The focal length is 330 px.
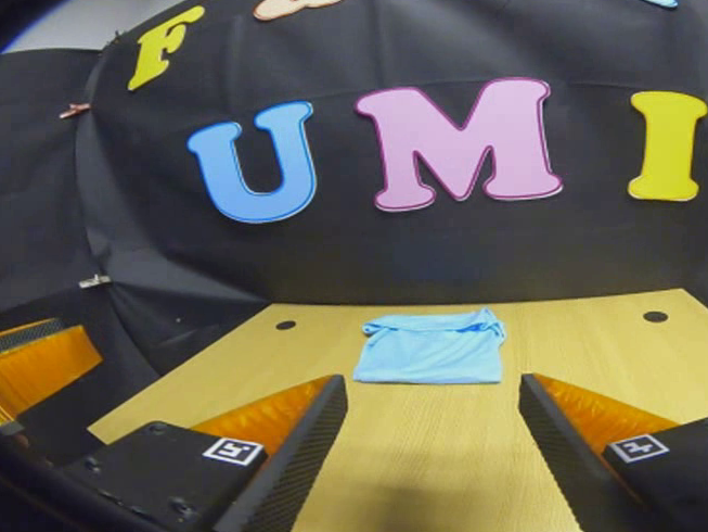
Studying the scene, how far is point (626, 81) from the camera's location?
0.350 m

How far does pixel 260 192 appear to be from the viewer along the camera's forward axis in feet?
2.515

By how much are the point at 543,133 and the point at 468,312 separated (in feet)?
1.592

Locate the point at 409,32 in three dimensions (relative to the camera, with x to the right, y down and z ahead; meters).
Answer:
(0.069, -0.508, 0.460)

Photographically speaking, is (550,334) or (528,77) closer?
(528,77)

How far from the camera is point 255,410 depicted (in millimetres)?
114

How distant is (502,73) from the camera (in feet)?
1.488

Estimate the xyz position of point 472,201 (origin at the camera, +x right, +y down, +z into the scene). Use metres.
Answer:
(0.233, -0.148, 0.618)

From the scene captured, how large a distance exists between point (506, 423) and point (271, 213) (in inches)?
27.42

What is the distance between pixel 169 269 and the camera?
2.674 ft

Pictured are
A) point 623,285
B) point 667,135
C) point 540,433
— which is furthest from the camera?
point 623,285

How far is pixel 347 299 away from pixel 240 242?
1.101 feet

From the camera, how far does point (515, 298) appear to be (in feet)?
2.338

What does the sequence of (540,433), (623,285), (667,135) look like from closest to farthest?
(540,433) → (667,135) → (623,285)

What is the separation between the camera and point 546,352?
530 mm

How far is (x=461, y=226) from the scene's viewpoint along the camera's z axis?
0.657m

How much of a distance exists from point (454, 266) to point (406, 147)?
31.8 centimetres

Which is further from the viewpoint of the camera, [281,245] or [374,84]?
[281,245]

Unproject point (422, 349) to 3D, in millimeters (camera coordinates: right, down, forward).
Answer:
(135, 194, 646)

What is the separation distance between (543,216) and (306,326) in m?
0.670

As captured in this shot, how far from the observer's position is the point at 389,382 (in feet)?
1.867

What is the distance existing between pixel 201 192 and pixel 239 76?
1.137ft

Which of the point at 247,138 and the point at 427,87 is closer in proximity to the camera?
the point at 427,87
